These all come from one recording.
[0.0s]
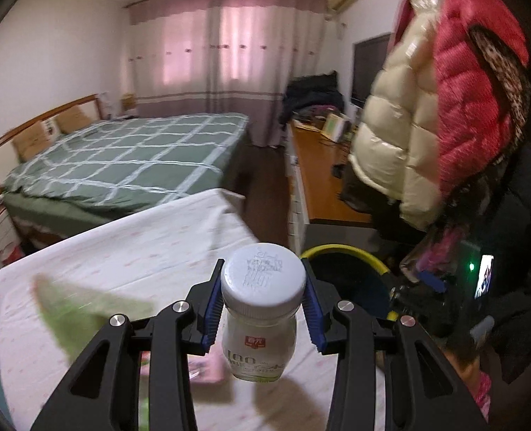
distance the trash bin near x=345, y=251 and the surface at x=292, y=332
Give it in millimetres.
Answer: Straight line: 395mm.
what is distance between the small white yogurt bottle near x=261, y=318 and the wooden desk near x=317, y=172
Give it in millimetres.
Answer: Best guess: 1063mm.
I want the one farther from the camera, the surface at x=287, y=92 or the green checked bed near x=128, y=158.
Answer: The surface at x=287, y=92 is deeper.
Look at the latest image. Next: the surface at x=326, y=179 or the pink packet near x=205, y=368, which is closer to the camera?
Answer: That would be the pink packet near x=205, y=368.
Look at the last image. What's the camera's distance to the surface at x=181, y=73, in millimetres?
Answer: It's roughly 2416mm from the lens.
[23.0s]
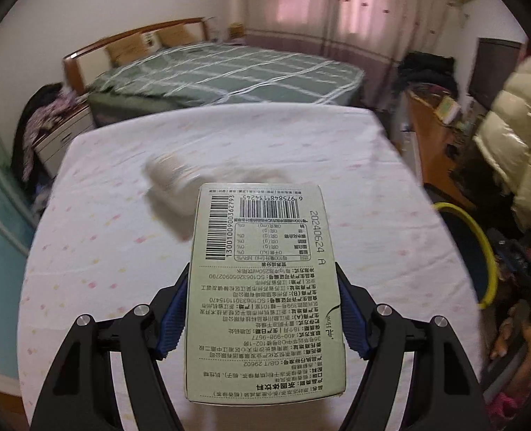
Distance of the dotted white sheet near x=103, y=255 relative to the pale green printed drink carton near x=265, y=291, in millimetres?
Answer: Around 196mm, point to point.
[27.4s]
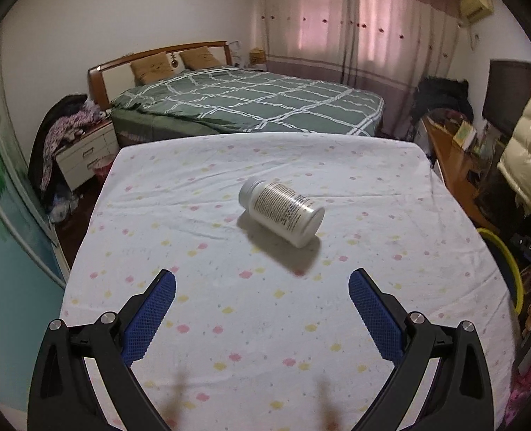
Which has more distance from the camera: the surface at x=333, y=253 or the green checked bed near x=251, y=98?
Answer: The green checked bed near x=251, y=98 sits farther back.
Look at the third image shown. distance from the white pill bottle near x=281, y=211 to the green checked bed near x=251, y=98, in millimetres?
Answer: It's about 1329mm.
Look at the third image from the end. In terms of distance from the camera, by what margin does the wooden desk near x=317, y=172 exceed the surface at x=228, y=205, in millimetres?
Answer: by 618mm
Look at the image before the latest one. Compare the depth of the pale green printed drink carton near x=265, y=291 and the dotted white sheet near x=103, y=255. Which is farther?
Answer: The dotted white sheet lies farther out.
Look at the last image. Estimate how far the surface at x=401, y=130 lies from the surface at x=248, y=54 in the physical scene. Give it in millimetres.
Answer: Just about 2591mm.
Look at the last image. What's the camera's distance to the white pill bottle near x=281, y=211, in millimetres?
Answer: Maybe 197mm.
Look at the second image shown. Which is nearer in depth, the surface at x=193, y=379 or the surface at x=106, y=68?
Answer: Should be the surface at x=193, y=379.
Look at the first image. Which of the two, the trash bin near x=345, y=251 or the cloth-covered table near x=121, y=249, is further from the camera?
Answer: The more distant is the trash bin.
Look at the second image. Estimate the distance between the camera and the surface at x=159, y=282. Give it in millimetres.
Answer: I'd say 175mm.
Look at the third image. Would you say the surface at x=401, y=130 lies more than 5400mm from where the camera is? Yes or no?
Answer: No
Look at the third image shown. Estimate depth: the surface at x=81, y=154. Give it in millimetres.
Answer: Its depth is about 1187mm.
